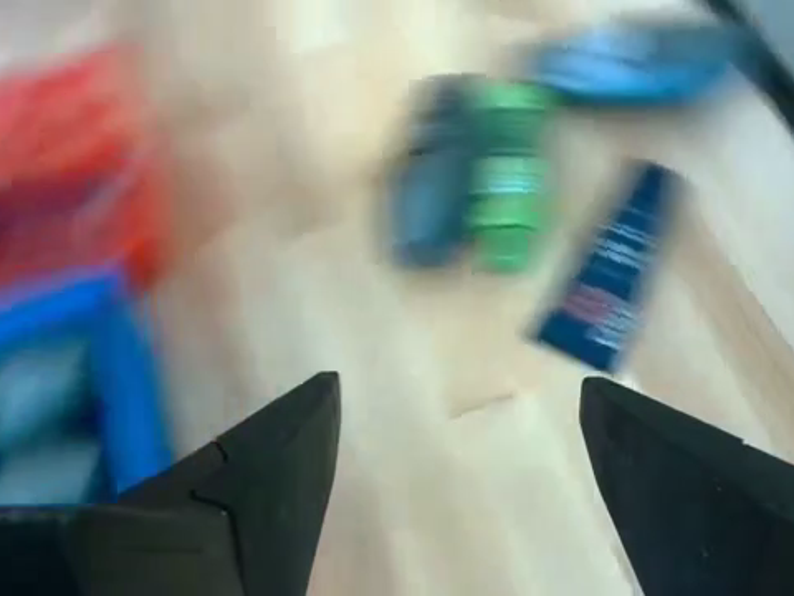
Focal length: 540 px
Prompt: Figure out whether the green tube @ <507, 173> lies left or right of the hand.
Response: right

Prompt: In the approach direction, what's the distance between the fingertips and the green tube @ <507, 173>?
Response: ~0.214 metres

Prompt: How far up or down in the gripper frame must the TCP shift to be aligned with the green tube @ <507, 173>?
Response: up: 0.021 metres

